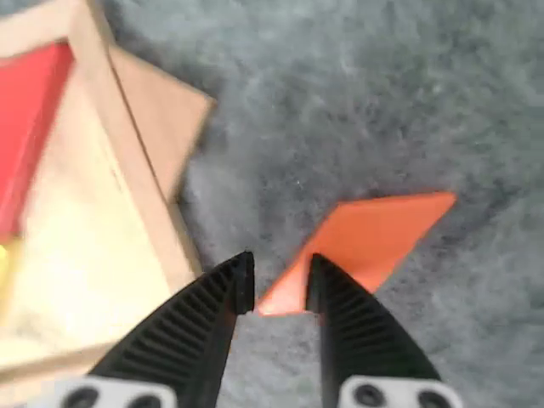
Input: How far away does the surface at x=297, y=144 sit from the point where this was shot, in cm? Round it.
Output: I'd estimate 12 centimeters.
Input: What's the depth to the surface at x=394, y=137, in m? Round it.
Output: 0.12 meters, roughly.
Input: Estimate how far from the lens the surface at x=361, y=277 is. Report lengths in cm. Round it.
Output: Roughly 12 centimeters.
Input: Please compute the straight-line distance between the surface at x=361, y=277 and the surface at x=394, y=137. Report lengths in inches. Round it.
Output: Just about 2 inches.
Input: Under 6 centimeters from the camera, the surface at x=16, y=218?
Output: no
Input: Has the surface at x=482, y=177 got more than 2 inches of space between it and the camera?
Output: yes
